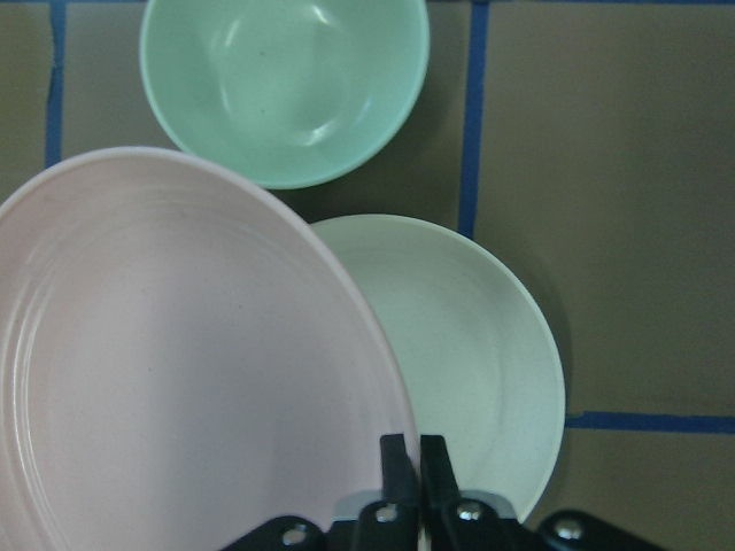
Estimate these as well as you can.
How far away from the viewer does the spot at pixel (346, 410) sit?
171 millimeters

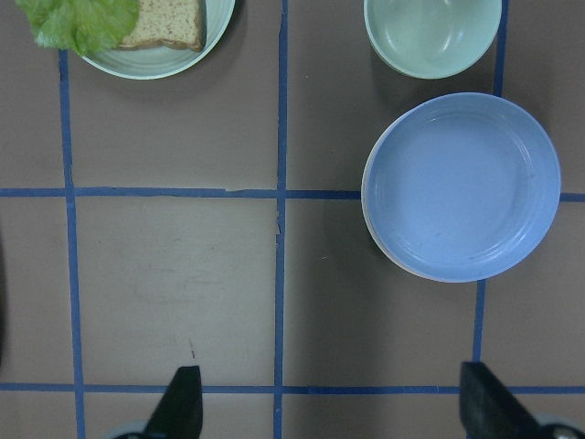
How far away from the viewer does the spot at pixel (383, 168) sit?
477 millimeters

